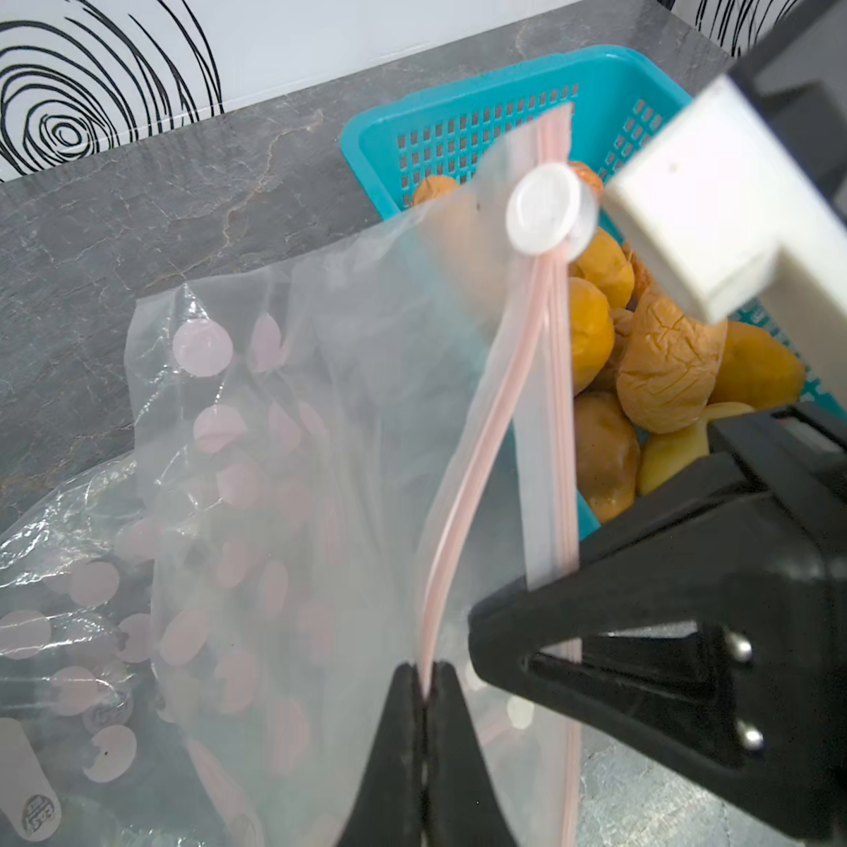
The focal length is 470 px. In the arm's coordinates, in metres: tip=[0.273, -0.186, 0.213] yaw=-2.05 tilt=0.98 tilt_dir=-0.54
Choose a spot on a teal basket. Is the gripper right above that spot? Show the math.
Teal basket: at (422, 136)
Going straight down, the gripper lands at: (391, 703)
Gap right in the image ≈ 0.011 m
Gap up in the image ≈ 0.347 m
Image right, in the arm's axes = (cos(yaw), sin(yaw)) = (cos(-2.05), sin(-2.05)) = (-0.461, -0.887)
Image up, in the arm's axes = (-sin(yaw), cos(yaw)) = (0.887, -0.461)
Move = gap right × image right + gap up × image up = 0.011 × (-0.461, -0.887) + 0.347 × (0.887, -0.461) = (0.303, -0.170) m
Goal = tip + move = (0.273, -0.186) + (0.303, -0.170) = (0.576, -0.356) m
Length of the move = √(0.303² + (-0.170)²) = 0.347 m
Lined up (within 0.02 m)? 0.347 ≥ 0.02, so no
